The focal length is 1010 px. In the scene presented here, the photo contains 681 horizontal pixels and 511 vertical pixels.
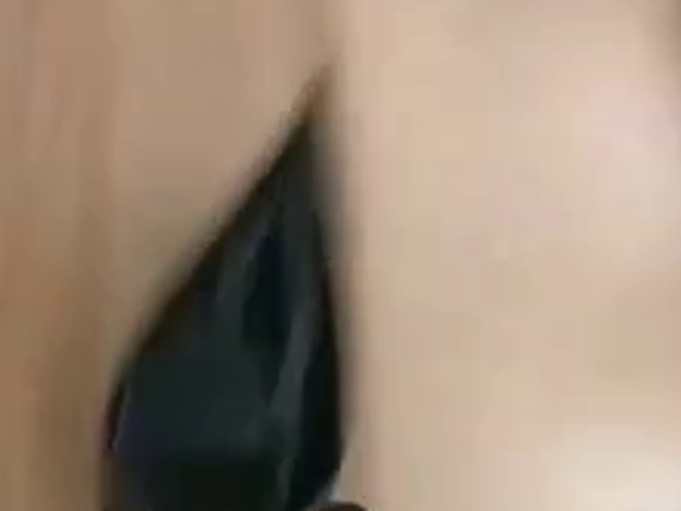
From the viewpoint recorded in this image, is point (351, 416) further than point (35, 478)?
Yes

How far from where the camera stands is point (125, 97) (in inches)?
8.34

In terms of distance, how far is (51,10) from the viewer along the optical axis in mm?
208

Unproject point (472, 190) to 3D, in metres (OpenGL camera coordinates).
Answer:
(0.030, 0.015, -0.251)

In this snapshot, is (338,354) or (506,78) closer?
(338,354)

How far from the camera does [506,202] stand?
256mm

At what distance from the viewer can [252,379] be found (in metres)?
0.195

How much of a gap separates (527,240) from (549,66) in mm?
47

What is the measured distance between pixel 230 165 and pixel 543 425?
0.096m

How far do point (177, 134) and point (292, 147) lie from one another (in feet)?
0.090

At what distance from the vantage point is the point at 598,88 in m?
0.280

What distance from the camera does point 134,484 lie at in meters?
0.185

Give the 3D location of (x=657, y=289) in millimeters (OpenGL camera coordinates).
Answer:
(78, -10, -273)

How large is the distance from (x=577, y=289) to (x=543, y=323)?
0.57 inches

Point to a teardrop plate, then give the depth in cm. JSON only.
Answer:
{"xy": [236, 388], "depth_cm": 19.4}

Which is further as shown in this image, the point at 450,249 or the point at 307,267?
the point at 450,249

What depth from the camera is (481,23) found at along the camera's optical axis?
0.266 m

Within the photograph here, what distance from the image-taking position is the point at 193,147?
0.712ft
